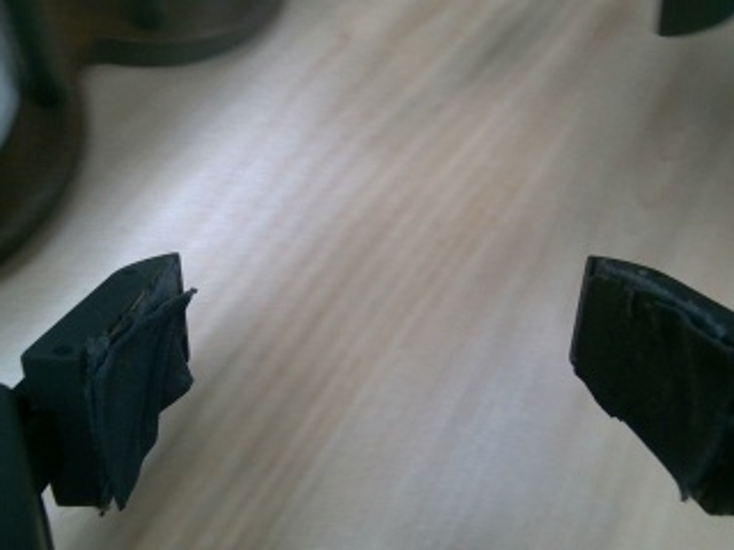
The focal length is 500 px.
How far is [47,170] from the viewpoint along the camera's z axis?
118 millimetres

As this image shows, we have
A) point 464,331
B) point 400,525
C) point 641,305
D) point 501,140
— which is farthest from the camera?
point 501,140

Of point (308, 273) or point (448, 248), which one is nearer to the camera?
point (308, 273)

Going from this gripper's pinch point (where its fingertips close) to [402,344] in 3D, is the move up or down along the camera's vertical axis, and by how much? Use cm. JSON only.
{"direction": "down", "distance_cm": 1.9}

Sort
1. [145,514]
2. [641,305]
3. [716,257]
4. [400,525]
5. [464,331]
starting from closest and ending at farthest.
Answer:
[641,305], [145,514], [400,525], [464,331], [716,257]

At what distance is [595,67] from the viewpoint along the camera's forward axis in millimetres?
223

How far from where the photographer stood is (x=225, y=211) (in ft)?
0.467

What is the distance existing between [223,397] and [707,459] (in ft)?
0.329

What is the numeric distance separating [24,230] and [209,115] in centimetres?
6.3

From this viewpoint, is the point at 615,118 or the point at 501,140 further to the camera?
the point at 615,118

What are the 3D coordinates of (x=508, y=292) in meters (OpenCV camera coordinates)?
(0.046, 0.006, 0.169)

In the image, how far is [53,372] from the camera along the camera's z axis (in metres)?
0.058

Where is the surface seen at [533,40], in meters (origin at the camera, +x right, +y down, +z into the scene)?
(0.070, -0.099, 0.214)

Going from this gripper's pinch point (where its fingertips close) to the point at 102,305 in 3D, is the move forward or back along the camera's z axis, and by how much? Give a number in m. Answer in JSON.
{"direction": "back", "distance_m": 0.043}

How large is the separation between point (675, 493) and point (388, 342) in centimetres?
10.8

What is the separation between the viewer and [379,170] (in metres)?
0.166

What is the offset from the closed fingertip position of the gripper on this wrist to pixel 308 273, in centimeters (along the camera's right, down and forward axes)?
(-1.9, -0.2, 3.3)

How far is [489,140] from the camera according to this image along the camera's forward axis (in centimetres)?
18.7

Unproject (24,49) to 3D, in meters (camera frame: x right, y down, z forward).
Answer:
(-0.077, -0.051, 0.106)

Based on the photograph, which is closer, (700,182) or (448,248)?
(448,248)

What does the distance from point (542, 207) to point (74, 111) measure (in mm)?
155

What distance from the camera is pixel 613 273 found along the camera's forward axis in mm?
90

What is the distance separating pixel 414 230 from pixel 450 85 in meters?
0.064

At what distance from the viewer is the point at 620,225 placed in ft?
0.647

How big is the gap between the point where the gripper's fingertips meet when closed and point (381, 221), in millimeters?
52

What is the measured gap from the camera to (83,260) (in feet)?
0.407

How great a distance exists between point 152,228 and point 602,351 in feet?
0.369
